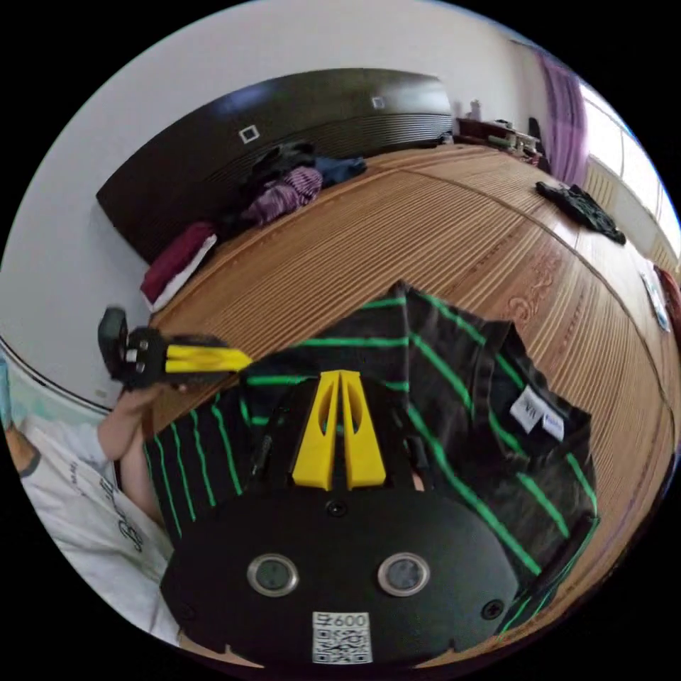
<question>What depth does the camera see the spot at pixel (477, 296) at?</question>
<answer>I'd estimate 32.6 cm.</answer>
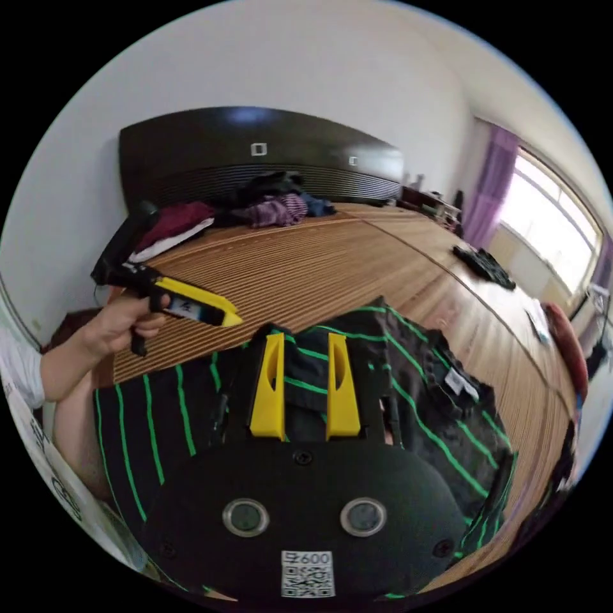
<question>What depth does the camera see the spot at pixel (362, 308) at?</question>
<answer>I'd estimate 46.8 cm.</answer>
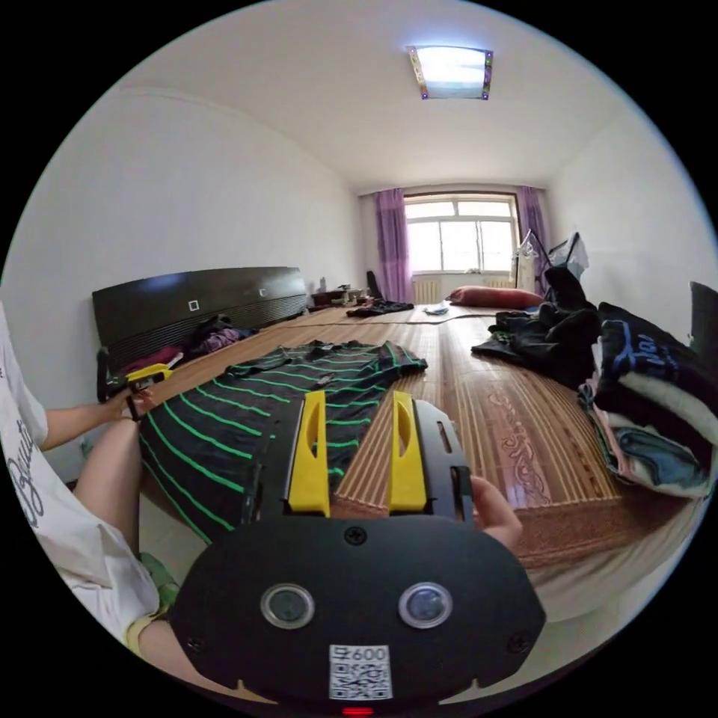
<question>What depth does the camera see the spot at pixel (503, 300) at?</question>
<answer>I'd estimate 157.6 cm.</answer>
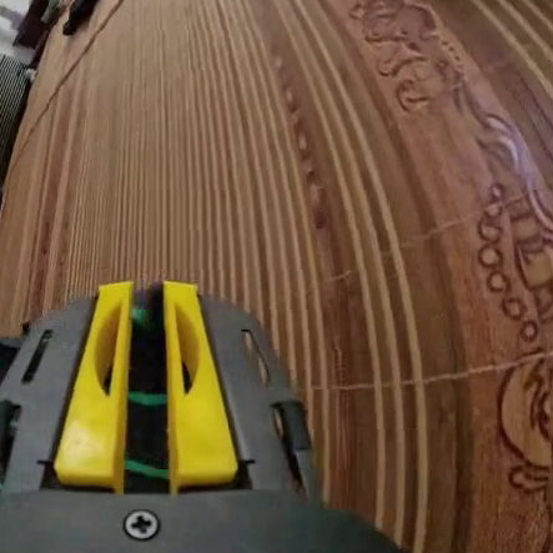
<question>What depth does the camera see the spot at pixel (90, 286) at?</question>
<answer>I'd estimate 49.4 cm.</answer>
